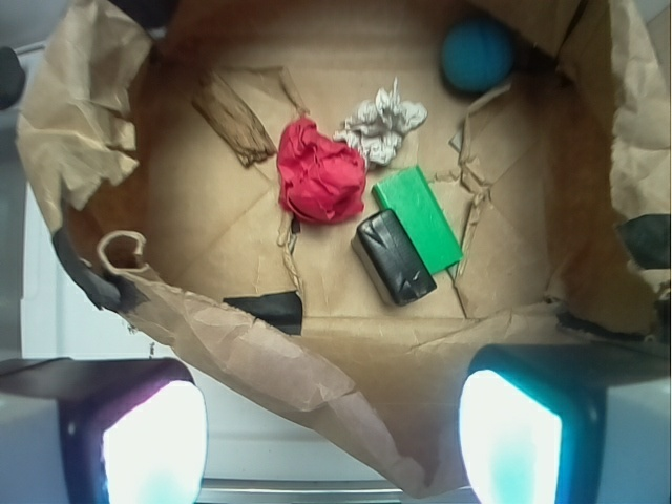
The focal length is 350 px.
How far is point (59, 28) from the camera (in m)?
0.11
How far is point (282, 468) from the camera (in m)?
0.20
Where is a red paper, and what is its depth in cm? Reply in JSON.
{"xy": [322, 172], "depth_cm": 15.7}
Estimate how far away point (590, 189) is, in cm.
18.8
